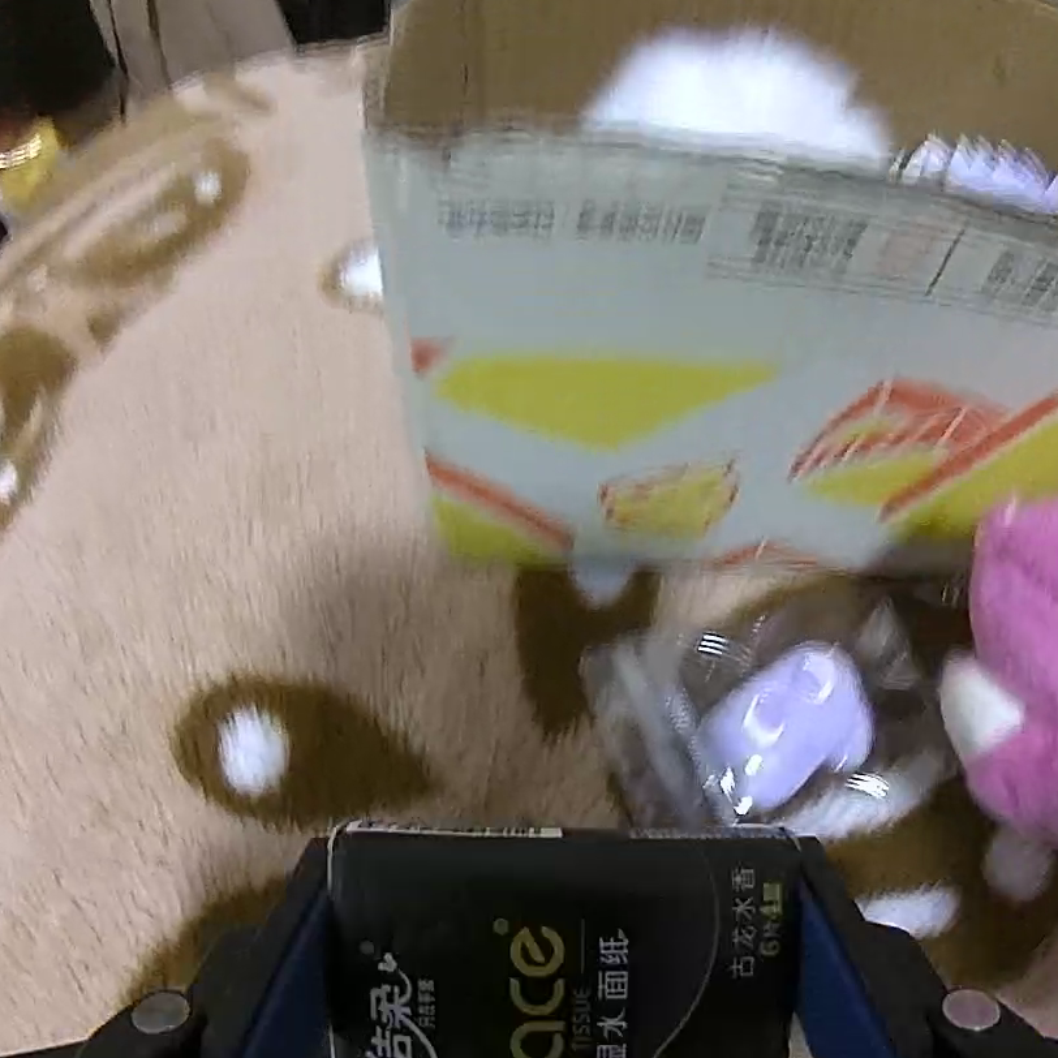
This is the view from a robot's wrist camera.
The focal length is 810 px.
Camera-to-tan patterned rug at pixel <123, 540> range (centimeters)? Leave out the unit. Answer: 20.1
Quick one: is the small purple plush at pixel <804, 715> under 1 centimetre wide? Answer: Nope
Is the small purple plush at pixel <804, 715> nearer to the camera than the cardboard box at pixel <652, 351>, or the other way round? Answer: cardboard box
